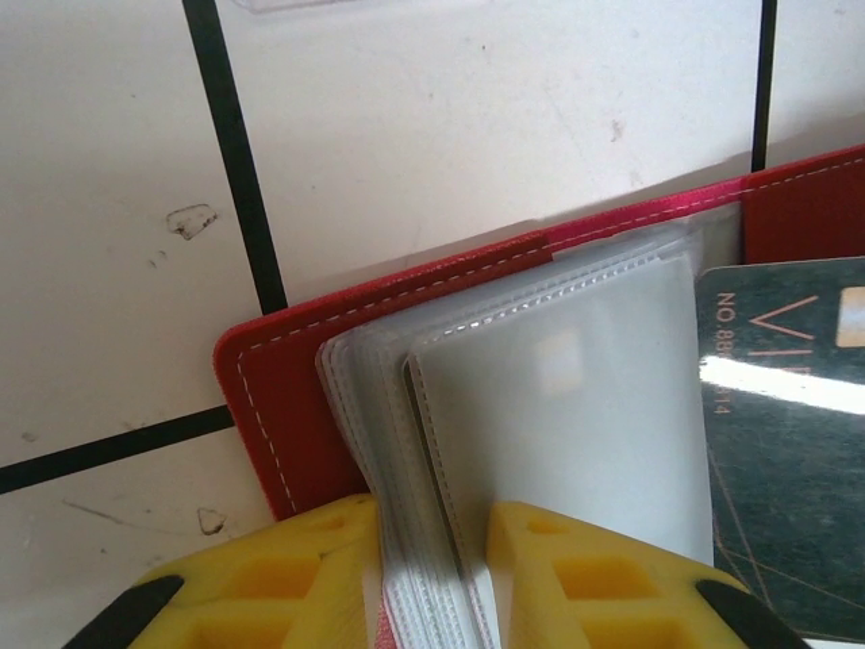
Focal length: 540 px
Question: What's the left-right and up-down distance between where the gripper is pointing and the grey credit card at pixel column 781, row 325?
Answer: The planar move that aligns the end effector with the grey credit card at pixel column 781, row 325 is 0.061m to the right and 0.031m up.

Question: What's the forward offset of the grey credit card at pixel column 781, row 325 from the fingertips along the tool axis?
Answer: The approach-axis offset between the TCP and the grey credit card at pixel column 781, row 325 is 0.017m.

